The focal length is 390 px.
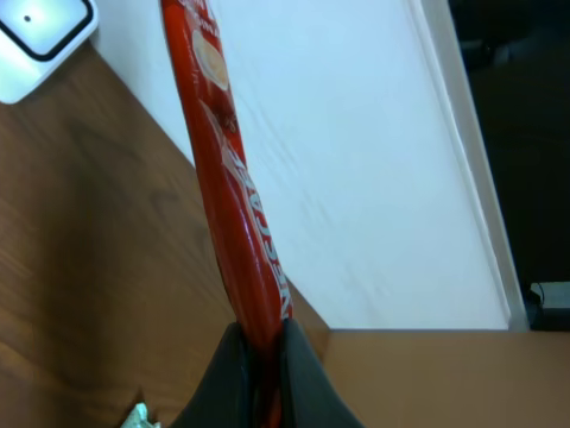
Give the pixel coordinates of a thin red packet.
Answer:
(236, 178)

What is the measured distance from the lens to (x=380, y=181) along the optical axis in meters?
0.53

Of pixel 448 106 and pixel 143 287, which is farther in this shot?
pixel 143 287

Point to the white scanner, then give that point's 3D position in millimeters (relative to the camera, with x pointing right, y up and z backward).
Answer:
[12,42], at (-240, 152, -319)

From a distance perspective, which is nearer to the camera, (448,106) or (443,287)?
(448,106)

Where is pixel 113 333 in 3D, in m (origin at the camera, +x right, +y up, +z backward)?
(-0.200, -0.139, -0.434)

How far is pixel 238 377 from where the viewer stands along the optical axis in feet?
0.21

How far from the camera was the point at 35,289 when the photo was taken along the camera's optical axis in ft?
1.21

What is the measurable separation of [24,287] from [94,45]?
0.30 m

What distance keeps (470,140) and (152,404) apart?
49.8 centimetres

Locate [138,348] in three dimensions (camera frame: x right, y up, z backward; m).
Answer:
(-0.180, -0.166, -0.460)

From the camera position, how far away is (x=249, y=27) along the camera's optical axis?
0.41 metres

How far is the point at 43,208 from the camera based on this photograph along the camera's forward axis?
0.39 m

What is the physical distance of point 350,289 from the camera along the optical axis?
2.453ft

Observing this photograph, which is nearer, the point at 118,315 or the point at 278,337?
the point at 278,337

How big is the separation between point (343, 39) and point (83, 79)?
30.6 centimetres

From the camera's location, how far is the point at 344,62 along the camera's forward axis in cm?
41.3

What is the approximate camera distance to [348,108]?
0.45 meters

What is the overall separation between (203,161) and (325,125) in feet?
1.35
